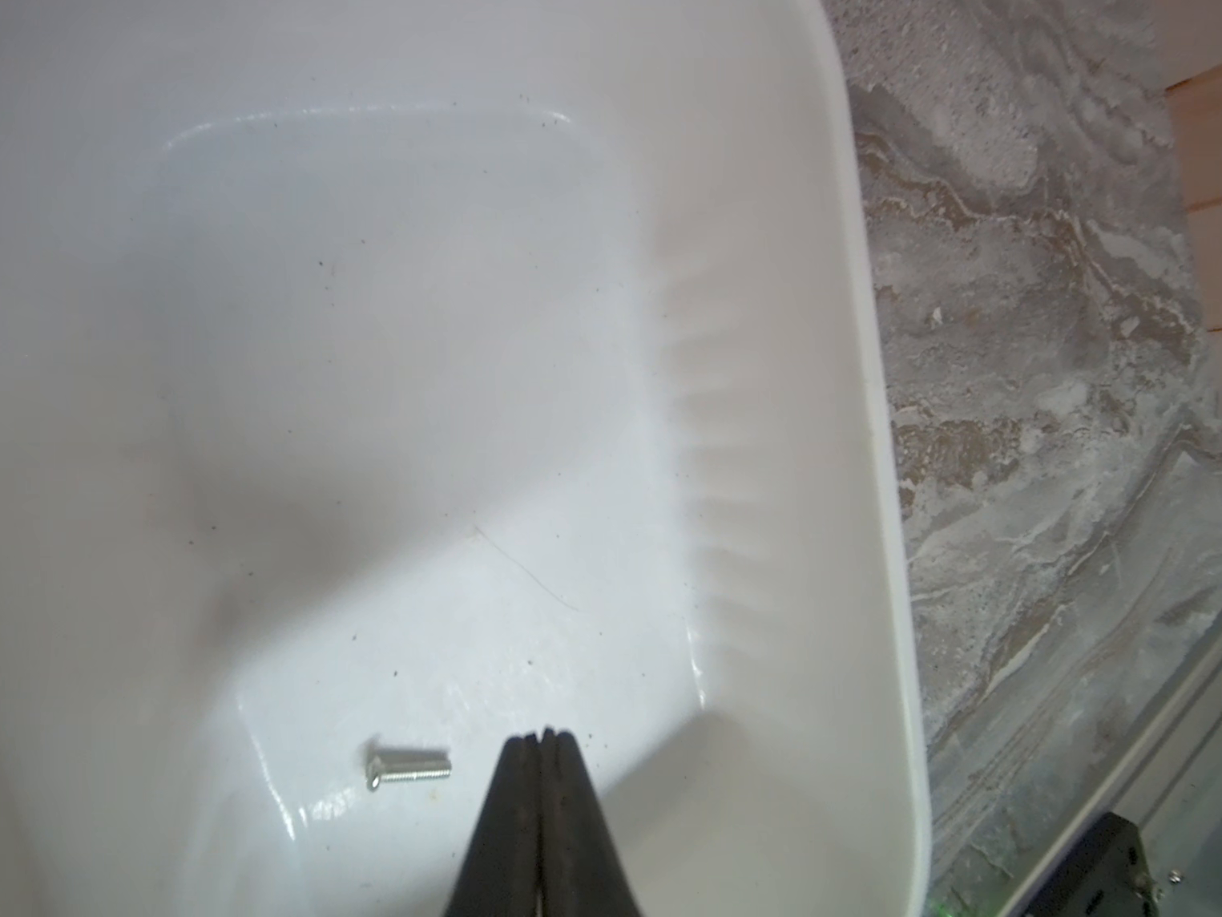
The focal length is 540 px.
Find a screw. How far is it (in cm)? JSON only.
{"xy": [395, 765], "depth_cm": 14.5}
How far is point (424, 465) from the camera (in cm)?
14.4
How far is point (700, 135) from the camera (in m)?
0.129
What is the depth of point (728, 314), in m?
0.146
